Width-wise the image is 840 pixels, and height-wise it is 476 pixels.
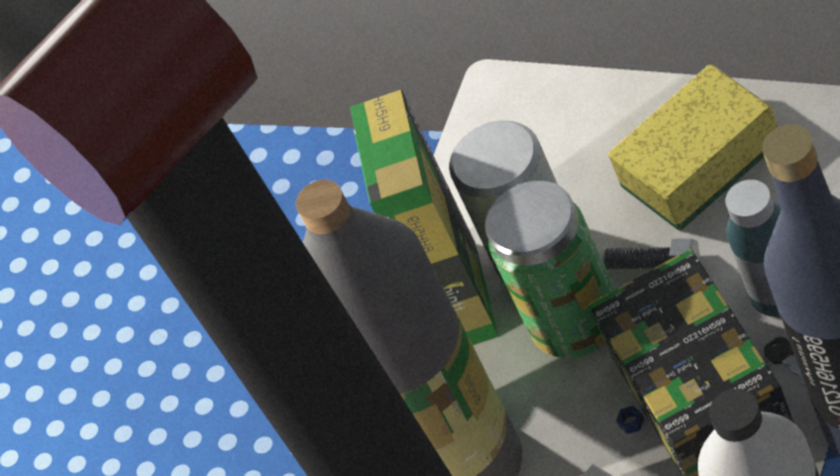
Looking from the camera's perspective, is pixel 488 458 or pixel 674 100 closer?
pixel 488 458

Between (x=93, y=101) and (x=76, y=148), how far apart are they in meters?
0.024

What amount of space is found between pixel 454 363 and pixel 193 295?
0.458 meters

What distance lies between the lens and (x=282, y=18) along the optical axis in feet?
8.704

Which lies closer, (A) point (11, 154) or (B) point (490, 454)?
(B) point (490, 454)

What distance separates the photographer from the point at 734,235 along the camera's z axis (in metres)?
2.037

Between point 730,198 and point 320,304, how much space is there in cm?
53.1

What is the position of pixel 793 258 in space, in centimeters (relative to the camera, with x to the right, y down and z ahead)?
(22.8, 1.2, 184.8)

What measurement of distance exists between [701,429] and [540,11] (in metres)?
0.658

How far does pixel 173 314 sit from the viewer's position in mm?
2257

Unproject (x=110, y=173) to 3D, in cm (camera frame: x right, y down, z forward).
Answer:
(-14.5, -3.0, 141.9)

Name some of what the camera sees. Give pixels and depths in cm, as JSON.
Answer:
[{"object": "sponge", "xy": [693, 147], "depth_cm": 215.0}, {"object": "jar", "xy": [549, 266], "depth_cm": 203.6}]

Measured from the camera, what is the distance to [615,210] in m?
2.190

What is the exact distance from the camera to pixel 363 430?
161.8cm

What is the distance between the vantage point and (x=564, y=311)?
207.3cm

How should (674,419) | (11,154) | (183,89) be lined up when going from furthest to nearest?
(11,154) → (674,419) → (183,89)

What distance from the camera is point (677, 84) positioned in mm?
2242

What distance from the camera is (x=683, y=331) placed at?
2022 mm
